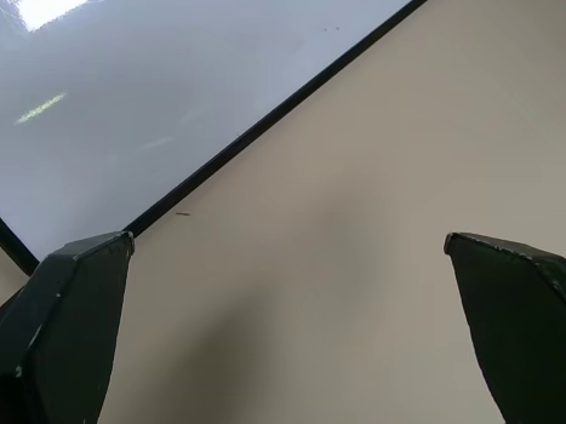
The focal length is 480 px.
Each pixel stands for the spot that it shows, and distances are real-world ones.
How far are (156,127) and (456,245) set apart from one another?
3.58 inches

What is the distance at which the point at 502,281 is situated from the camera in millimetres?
85

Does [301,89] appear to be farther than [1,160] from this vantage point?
Yes

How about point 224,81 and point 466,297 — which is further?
point 224,81

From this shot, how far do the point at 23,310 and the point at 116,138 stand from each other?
3.25 inches

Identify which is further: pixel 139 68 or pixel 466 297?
pixel 139 68

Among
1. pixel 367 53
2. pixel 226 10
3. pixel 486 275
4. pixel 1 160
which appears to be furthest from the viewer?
pixel 367 53

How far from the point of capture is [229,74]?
0.513ft

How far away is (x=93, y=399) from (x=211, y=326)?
0.07 metres

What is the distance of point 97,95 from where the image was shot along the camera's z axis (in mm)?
132

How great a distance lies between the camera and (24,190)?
0.399 ft

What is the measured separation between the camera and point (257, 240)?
6.23 inches

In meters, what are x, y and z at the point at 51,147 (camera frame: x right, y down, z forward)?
(-0.063, -0.018, 0.126)

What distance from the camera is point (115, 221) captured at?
5.38 inches

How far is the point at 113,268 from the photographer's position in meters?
0.09

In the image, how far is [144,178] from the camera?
0.14 meters

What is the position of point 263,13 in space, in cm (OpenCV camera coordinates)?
(-0.7, -6.8, 16.3)

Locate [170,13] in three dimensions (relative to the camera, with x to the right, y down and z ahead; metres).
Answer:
(-0.035, -0.061, 0.143)

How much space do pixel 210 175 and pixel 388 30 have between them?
106 mm

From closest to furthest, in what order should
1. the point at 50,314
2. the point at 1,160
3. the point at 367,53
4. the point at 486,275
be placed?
the point at 50,314 < the point at 486,275 < the point at 1,160 < the point at 367,53

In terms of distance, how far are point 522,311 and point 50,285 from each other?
0.07m

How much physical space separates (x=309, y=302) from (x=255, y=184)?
45 millimetres

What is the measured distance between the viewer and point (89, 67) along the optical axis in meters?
0.13
